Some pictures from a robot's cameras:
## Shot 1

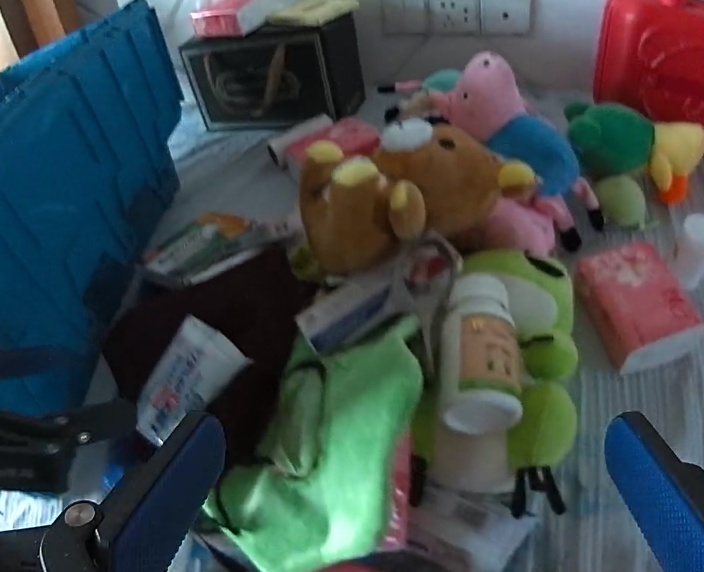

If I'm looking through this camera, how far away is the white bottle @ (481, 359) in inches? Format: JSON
{"answer_in": 10.5}
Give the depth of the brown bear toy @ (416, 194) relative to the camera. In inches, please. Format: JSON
{"answer_in": 12.2}
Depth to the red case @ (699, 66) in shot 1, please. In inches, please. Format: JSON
{"answer_in": 16.5}
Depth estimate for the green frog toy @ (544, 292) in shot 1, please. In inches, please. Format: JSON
{"answer_in": 13.3}
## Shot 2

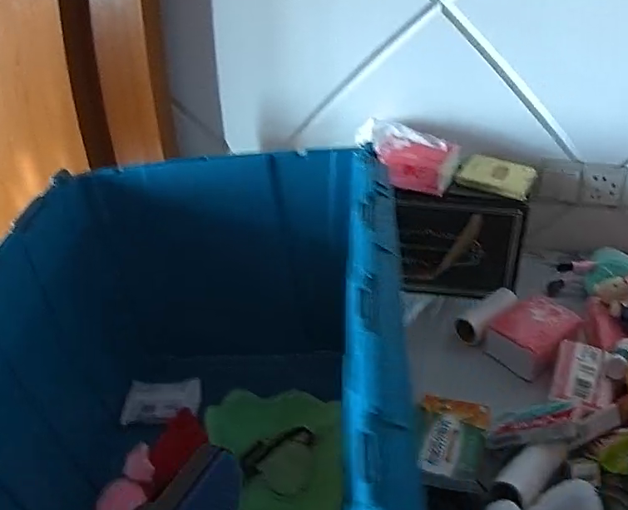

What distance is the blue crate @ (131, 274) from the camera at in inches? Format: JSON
{"answer_in": 26.5}
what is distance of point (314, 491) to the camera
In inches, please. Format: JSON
{"answer_in": 19.6}
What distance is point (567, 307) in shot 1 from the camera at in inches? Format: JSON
{"answer_in": 13.4}
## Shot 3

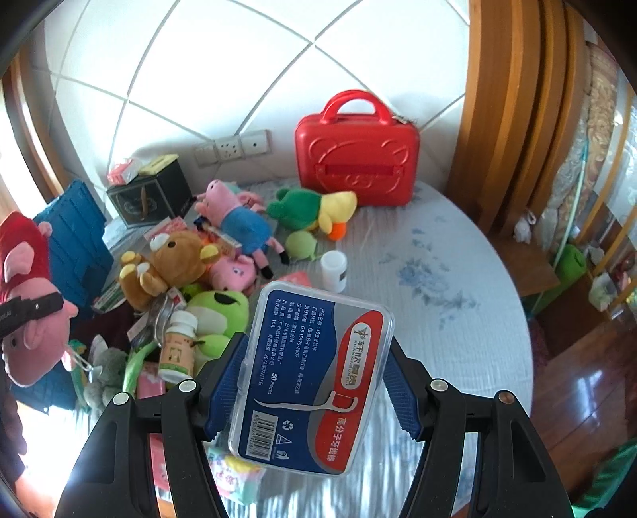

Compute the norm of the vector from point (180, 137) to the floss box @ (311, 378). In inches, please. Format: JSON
{"answer_in": 30.8}
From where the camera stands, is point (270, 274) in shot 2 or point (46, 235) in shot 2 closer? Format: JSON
{"answer": "point (46, 235) in shot 2"}
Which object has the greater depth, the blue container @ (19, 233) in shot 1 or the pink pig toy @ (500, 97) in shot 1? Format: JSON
{"answer": "pink pig toy"}
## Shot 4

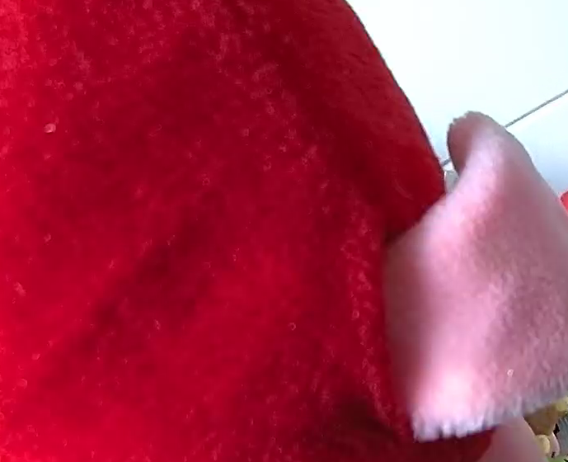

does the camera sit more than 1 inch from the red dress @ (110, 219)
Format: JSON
{"answer": true}
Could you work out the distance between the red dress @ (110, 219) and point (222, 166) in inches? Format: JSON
{"answer_in": 0.5}
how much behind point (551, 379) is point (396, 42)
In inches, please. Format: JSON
{"answer_in": 26.9}
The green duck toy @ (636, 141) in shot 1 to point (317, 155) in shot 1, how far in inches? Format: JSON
{"answer_in": 15.0}
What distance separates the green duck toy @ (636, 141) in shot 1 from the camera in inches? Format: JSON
{"answer_in": 17.9}
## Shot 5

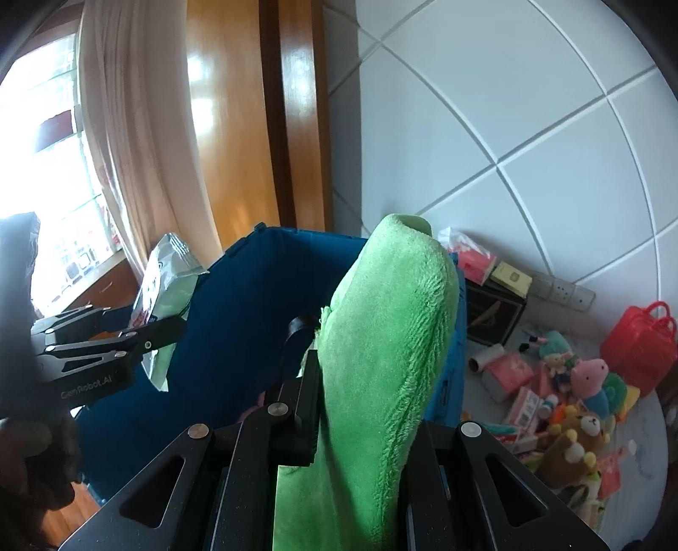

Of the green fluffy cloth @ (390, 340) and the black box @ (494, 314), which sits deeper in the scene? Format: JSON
{"answer": "black box"}
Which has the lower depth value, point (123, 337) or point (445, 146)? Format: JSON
{"answer": "point (123, 337)"}
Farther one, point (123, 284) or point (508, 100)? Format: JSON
{"answer": "point (123, 284)"}
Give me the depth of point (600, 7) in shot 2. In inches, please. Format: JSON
{"answer_in": 23.8}
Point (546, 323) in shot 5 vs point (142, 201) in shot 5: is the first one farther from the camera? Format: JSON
{"answer": false}
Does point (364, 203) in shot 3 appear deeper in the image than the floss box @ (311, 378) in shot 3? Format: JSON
{"answer": true}
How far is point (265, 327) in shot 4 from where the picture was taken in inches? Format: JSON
{"answer_in": 2.1}
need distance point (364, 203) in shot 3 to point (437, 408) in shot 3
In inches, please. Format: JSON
{"answer_in": 22.2}
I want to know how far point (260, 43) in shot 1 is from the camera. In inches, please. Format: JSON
{"answer_in": 24.1}
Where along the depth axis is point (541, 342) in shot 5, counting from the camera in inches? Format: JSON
{"answer_in": 20.4}
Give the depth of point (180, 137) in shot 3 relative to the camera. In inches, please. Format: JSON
{"answer_in": 22.8}
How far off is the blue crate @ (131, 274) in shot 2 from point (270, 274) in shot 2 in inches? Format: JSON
{"answer_in": 7.9}
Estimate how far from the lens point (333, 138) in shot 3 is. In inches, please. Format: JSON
{"answer_in": 17.8}
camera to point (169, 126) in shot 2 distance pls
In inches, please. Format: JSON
{"answer_in": 31.1}
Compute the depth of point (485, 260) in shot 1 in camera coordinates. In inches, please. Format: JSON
{"answer_in": 14.4}
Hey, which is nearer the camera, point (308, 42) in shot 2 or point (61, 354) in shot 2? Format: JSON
{"answer": "point (61, 354) in shot 2"}
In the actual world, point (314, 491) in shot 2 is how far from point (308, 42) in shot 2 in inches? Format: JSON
{"answer_in": 24.6}
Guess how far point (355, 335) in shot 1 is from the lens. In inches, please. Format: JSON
{"answer_in": 12.7}
